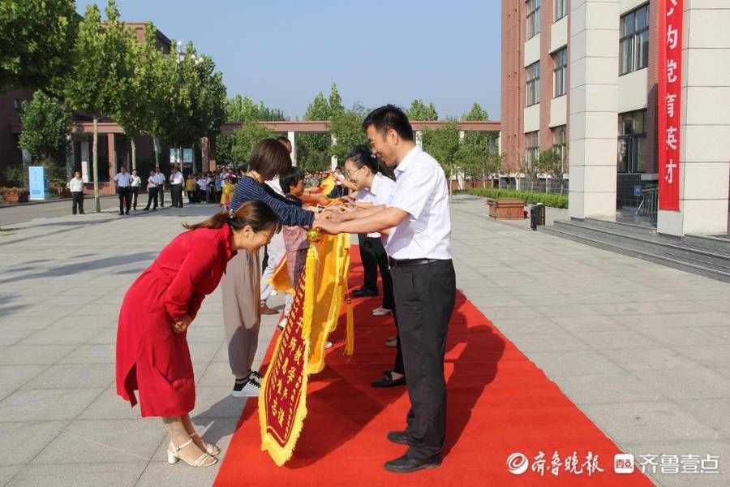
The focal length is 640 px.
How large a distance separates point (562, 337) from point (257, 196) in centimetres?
332

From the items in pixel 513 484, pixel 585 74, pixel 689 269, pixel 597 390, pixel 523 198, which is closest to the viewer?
pixel 513 484

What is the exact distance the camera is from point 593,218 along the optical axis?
14.6 meters

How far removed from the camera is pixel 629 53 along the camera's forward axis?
22.4 metres

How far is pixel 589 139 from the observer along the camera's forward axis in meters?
14.6

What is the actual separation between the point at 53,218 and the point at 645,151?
19857 mm

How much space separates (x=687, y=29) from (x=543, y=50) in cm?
2253

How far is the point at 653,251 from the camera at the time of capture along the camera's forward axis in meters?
10.8

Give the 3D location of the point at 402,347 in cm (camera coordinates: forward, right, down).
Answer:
(349, 20, 57)

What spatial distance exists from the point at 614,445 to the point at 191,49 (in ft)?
156

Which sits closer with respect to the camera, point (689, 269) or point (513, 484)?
point (513, 484)

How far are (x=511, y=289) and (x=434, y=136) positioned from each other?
77.5ft

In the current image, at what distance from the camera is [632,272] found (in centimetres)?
966

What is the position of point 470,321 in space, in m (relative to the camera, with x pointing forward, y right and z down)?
(6.89, 1.13, 0.83)

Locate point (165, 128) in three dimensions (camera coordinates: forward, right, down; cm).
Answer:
(3578, -1112, -639)

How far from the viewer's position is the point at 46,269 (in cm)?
1064

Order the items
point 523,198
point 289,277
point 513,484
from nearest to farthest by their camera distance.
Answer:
point 513,484 → point 289,277 → point 523,198

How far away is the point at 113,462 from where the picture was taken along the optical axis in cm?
359

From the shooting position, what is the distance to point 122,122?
1025 inches

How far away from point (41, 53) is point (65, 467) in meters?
15.0

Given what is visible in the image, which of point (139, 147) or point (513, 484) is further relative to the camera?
point (139, 147)

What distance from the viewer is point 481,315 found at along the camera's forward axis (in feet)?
23.5

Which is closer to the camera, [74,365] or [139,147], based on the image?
[74,365]
